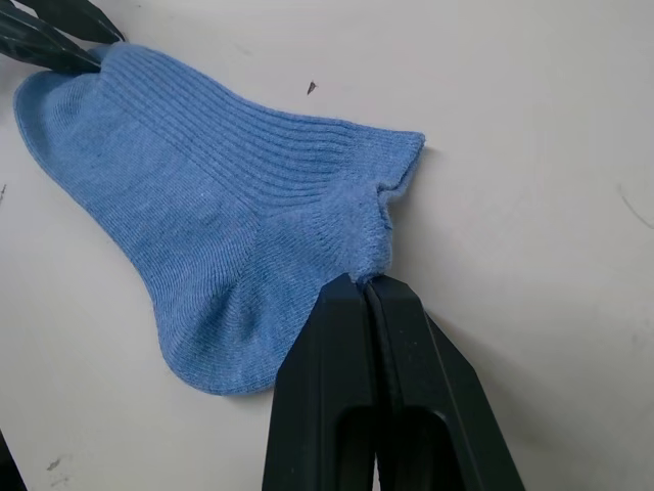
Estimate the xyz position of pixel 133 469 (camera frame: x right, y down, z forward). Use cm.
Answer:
(-5.5, 6.4, 11.3)

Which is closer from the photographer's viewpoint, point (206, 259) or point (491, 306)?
point (491, 306)

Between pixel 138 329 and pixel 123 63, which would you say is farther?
pixel 123 63

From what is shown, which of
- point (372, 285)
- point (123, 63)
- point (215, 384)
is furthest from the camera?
point (123, 63)

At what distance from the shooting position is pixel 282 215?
12.7 cm

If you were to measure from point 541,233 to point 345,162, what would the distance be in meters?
0.061

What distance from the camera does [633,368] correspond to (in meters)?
0.093

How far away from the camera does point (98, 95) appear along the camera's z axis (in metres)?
0.184

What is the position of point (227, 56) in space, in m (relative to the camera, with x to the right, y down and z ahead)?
(-0.047, -0.089, 0.187)

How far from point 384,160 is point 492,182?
0.033m

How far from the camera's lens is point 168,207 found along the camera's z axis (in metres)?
0.145

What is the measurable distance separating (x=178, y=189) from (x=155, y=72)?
0.222 ft

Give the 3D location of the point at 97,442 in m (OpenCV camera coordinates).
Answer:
(-0.069, 0.060, 0.120)

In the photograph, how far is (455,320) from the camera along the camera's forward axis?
10.6cm

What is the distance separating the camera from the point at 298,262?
0.382ft

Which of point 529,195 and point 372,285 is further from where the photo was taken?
point 529,195

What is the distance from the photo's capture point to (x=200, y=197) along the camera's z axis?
0.469 feet

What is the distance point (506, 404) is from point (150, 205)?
0.435ft

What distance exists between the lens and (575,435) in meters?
0.091

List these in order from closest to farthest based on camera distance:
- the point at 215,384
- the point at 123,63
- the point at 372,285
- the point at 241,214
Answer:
the point at 372,285 → the point at 215,384 → the point at 241,214 → the point at 123,63

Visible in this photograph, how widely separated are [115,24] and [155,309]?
7.62 inches

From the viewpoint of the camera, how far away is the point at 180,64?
178mm

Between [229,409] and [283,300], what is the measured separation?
3.4 cm
